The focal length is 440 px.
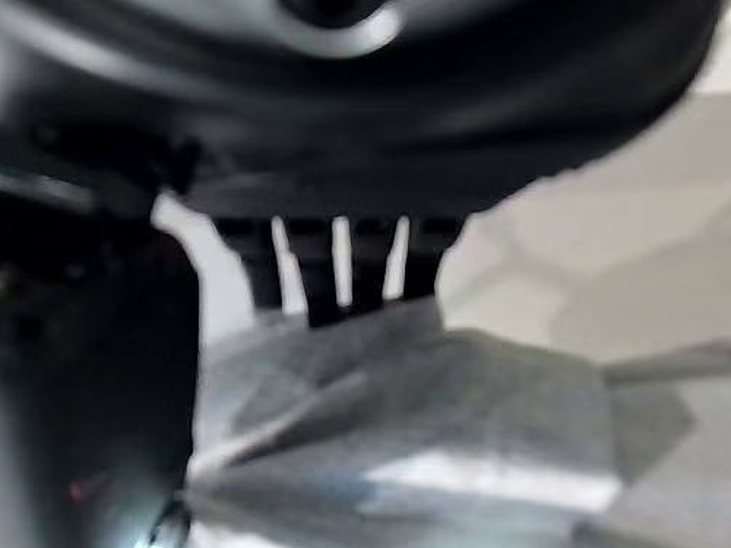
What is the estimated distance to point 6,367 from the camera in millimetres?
49

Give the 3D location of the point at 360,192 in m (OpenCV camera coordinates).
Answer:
(-0.001, -0.013, 0.072)

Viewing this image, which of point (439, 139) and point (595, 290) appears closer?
point (439, 139)

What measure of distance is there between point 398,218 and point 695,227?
650mm

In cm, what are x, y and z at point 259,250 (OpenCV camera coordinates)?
(-2.8, -0.6, 11.6)

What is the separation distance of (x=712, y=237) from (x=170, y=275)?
70.2 centimetres

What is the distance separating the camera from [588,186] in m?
0.576

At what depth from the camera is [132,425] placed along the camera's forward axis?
0.068 m

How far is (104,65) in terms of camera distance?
0.047 m

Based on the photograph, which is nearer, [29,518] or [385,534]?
[29,518]

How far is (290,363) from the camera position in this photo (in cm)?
11.3

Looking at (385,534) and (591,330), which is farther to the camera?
(591,330)

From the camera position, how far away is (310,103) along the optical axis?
52 millimetres

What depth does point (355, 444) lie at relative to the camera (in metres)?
0.100

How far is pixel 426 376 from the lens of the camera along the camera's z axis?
4.27 inches

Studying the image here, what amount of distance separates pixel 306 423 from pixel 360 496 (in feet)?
0.069

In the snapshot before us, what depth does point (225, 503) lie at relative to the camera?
99mm

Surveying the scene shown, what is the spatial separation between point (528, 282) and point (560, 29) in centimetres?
57.1

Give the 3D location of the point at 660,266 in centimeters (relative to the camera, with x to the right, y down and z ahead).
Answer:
(37.5, -0.8, 57.1)

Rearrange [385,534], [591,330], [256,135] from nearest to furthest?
[256,135] < [385,534] < [591,330]

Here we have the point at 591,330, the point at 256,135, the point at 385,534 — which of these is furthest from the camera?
the point at 591,330

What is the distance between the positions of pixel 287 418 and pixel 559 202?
1.850 ft

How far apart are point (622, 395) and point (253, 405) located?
93 millimetres
